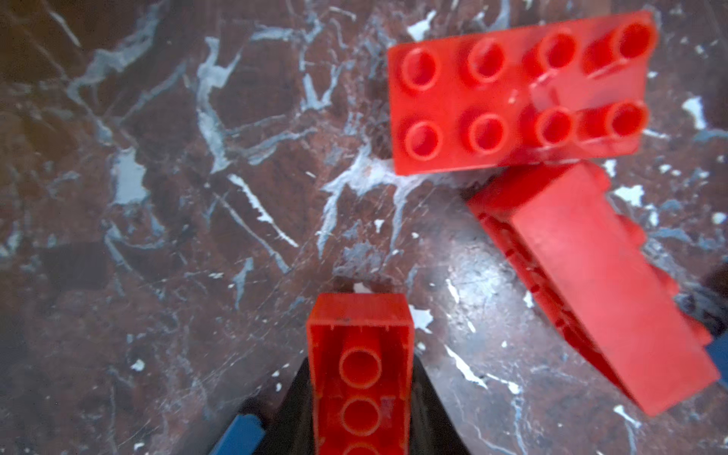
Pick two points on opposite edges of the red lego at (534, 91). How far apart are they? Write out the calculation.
Physical span ≈ 6.5 cm
Opposite edges: (390, 105), (645, 82)
Apparent span = sqrt((645 - 390)^2 + (105 - 82)^2) = 256 px
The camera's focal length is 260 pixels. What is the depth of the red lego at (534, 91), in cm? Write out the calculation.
Distance = focal length * physical span / apparent span = 260 * 6.5 / 256 = 6.6 cm
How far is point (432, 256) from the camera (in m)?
0.10
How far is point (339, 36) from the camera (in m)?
0.09
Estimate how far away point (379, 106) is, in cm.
8.8
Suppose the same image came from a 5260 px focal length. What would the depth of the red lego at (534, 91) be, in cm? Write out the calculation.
Distance = focal length * physical span / apparent span = 5260 * 6.5 / 256 = 133.6 cm
